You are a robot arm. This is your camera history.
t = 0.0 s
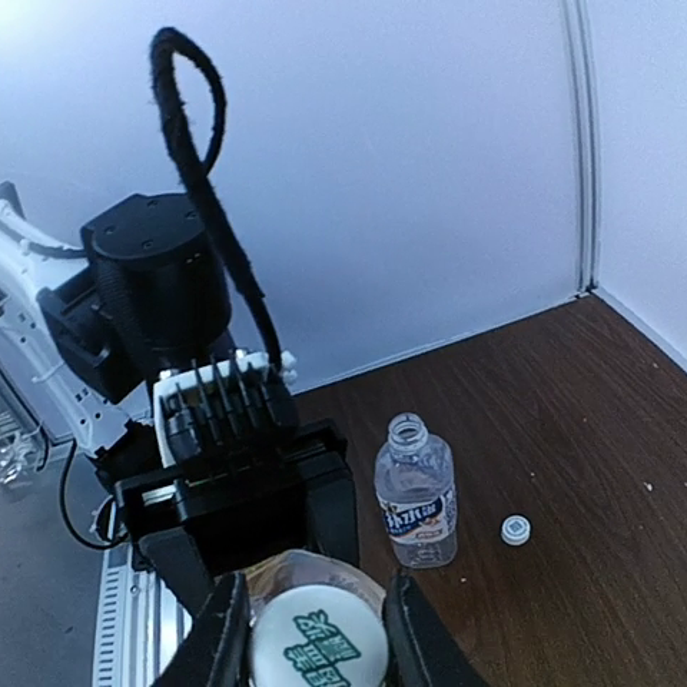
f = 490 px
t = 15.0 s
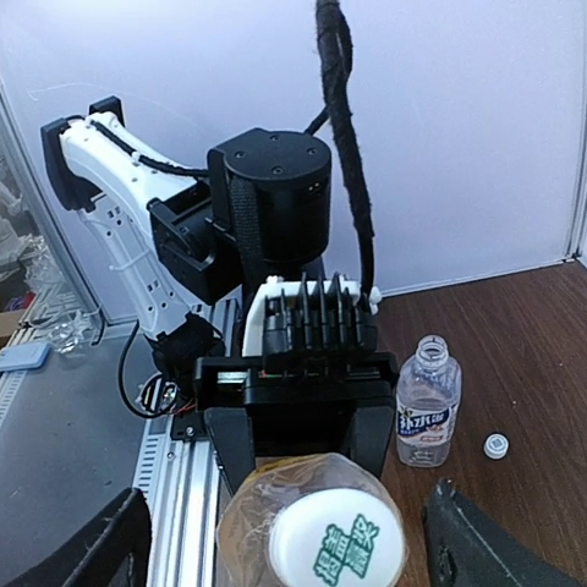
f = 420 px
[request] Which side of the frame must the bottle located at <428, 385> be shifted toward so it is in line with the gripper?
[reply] Left.
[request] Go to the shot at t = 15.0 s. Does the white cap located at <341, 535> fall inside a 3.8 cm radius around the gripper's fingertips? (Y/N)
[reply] Y.
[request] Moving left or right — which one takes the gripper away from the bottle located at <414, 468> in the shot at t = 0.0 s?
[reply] Left.
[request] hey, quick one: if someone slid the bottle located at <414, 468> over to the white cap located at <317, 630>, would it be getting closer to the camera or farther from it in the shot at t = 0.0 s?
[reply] Closer.
